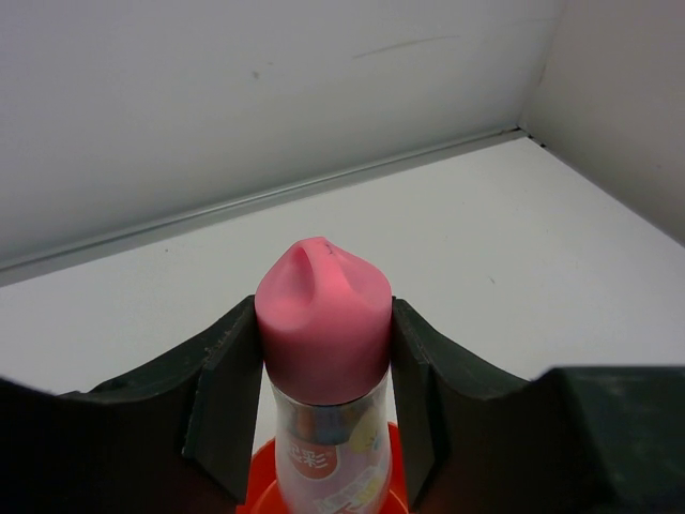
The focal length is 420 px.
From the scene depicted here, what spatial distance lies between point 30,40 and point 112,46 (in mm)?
63

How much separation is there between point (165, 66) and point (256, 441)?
0.374 meters

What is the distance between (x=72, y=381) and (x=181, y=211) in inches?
9.80

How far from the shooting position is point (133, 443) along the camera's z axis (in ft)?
0.184

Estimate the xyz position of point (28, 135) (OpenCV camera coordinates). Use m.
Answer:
(-0.310, -0.119, 0.405)

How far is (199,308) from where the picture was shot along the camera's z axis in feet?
1.392

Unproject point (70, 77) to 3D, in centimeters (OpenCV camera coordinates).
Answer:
(-26.1, -17.0, 39.2)

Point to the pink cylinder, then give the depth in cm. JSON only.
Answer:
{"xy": [323, 322], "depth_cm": 11.3}

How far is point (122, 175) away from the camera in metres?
0.478

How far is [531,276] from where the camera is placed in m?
0.485

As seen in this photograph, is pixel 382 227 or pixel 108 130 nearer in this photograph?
pixel 108 130

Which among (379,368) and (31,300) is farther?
(31,300)

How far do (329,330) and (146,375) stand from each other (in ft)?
0.153

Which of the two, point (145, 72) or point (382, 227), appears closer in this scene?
point (145, 72)

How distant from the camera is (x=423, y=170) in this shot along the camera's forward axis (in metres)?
0.616

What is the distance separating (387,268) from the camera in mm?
480

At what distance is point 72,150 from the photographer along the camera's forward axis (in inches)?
17.07

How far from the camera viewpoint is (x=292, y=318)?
11.7 cm
